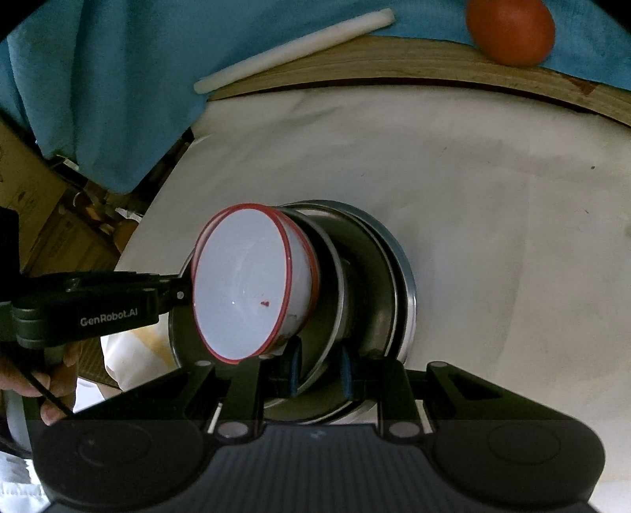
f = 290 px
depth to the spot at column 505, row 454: 4.1 cm.
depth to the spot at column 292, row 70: 24.3 cm.
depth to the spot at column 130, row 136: 26.6 cm.
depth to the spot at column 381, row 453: 4.8 cm.
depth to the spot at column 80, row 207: 27.8 cm.
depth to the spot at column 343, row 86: 27.3 cm.
